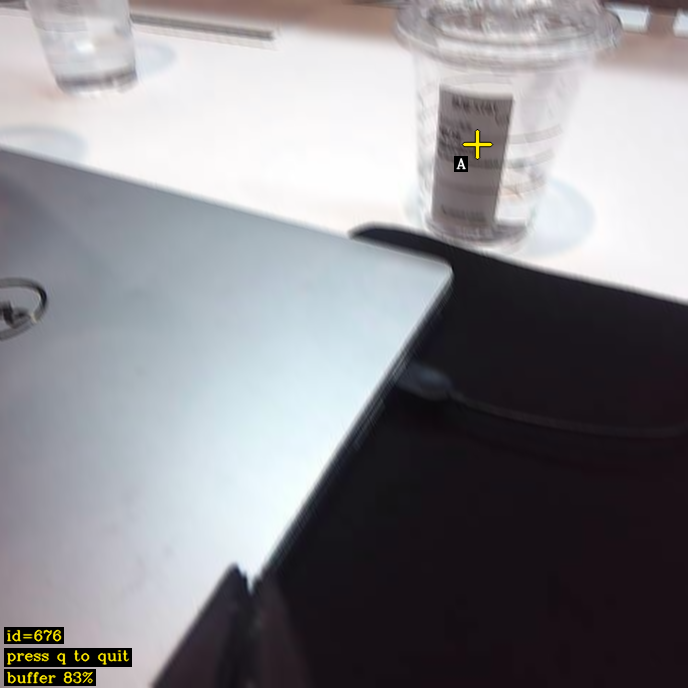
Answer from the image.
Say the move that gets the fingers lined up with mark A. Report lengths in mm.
76 right, 5 up
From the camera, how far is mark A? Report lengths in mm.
290
